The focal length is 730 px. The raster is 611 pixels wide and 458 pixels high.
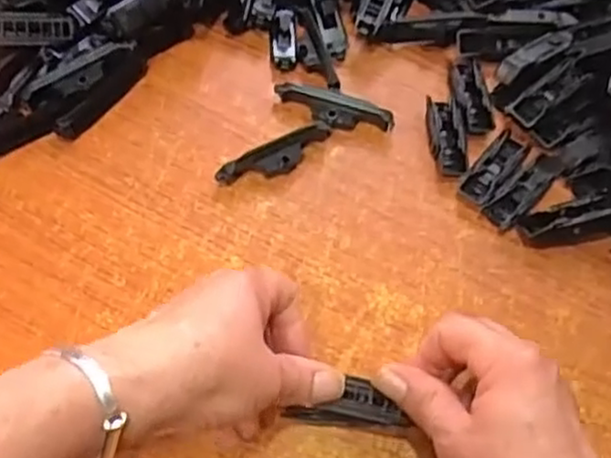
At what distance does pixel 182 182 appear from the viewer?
18.22 inches

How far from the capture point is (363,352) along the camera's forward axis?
0.41 m

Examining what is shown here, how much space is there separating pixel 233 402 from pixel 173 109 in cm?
24.9

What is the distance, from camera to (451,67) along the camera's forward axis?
52.1 cm

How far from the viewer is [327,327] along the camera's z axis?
41.9 cm

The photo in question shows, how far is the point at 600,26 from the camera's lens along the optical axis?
530mm

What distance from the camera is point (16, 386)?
256 mm

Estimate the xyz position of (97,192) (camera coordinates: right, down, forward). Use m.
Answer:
(-0.131, -0.023, 0.452)

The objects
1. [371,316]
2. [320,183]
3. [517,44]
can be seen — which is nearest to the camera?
[371,316]

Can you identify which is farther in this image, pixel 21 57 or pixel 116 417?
pixel 21 57

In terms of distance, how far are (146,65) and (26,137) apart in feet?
0.32

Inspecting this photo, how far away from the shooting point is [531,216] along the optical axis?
1.524ft

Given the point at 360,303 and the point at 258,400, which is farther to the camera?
the point at 360,303

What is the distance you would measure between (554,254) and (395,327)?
11.8 centimetres

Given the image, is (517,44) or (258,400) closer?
(258,400)

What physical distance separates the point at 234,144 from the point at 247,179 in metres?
0.03

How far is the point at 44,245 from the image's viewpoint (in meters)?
0.43

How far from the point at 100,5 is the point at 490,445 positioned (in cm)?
37.3

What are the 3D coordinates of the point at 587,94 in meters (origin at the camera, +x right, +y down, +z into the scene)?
(0.193, -0.092, 0.505)

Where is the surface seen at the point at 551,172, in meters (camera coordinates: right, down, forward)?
(0.160, -0.037, 0.481)

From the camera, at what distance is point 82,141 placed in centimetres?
47.0

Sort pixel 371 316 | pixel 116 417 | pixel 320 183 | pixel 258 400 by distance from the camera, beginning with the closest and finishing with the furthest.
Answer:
pixel 116 417
pixel 258 400
pixel 371 316
pixel 320 183

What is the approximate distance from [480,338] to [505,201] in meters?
0.15
